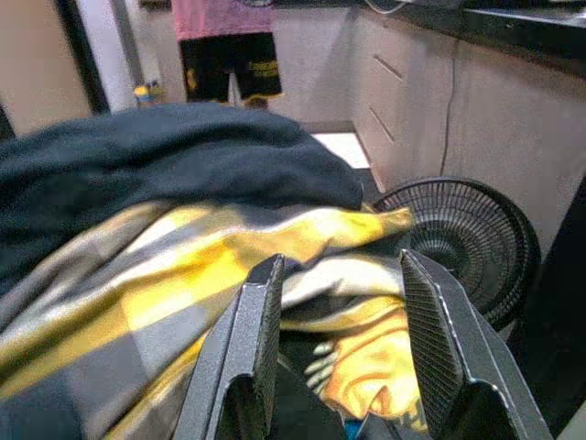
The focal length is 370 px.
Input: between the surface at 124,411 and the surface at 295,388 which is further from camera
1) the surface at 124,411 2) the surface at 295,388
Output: 2) the surface at 295,388
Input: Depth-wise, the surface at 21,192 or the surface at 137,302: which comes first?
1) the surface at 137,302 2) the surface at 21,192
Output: 1) the surface at 137,302
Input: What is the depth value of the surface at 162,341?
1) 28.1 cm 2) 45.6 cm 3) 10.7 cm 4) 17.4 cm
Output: 4) 17.4 cm
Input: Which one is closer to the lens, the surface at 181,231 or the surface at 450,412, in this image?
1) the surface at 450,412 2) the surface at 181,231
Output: 1) the surface at 450,412
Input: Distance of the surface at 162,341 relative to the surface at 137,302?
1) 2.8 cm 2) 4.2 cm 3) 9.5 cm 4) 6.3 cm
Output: 1) 2.8 cm
